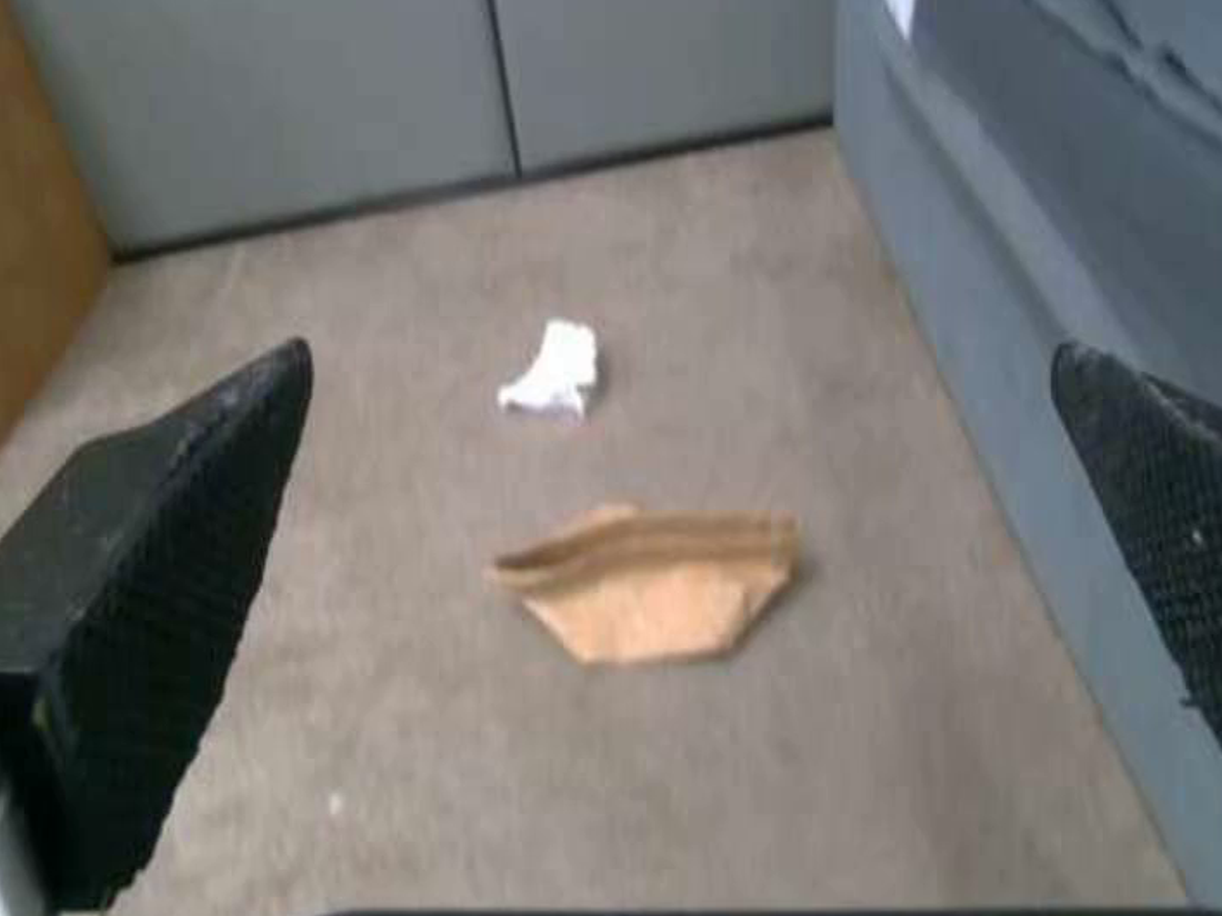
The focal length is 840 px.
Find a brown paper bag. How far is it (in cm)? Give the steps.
Location: (649, 583)
Edges: (498, 585), (790, 585)
Apparent span = 790 - 498 = 292 px
Actual span ~ 21.6 cm
Distance = focal length * actual span / apparent span = 840 * 21.6 / 292 = 62.1 cm
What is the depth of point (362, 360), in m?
0.905
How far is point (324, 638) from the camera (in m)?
0.649
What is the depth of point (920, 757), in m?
0.519
